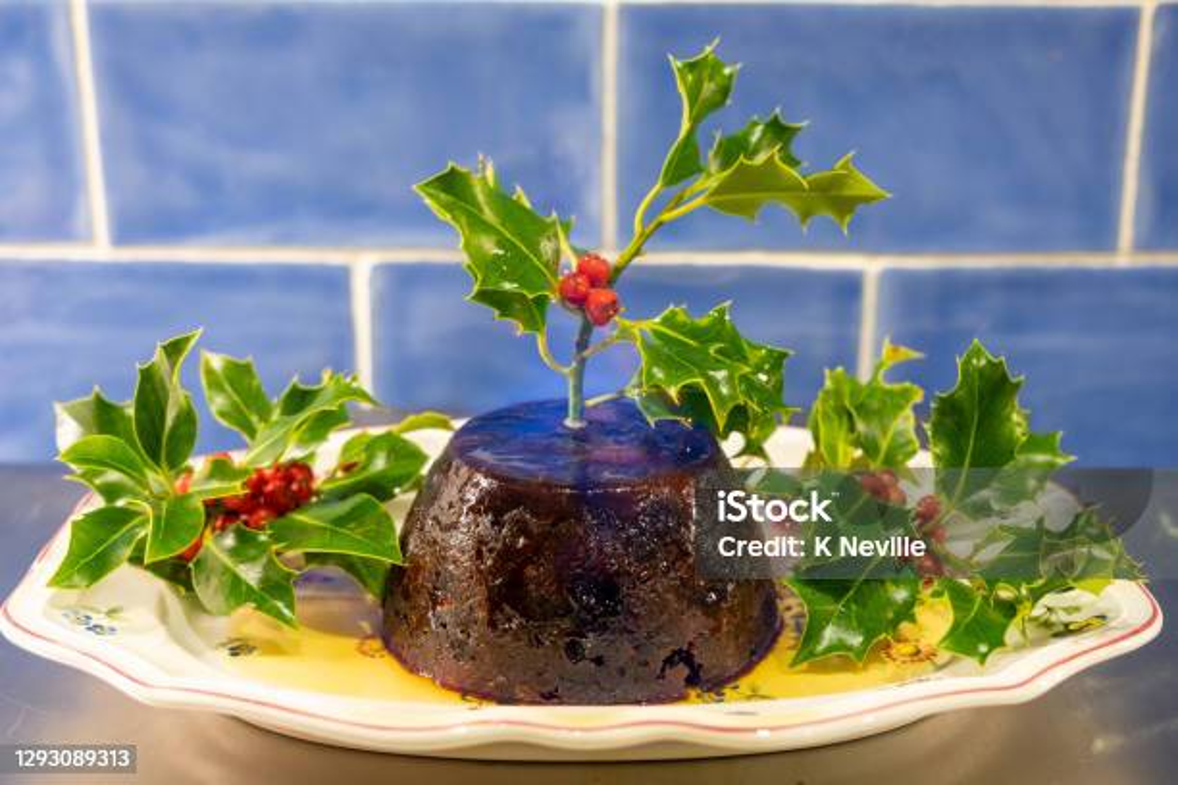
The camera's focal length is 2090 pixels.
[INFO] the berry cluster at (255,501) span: 5.1 cm
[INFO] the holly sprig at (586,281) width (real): 12.5 cm
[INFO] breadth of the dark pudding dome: 11.0 cm
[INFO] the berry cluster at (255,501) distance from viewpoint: 67.7 cm
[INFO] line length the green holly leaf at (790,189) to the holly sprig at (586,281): 6.6 cm
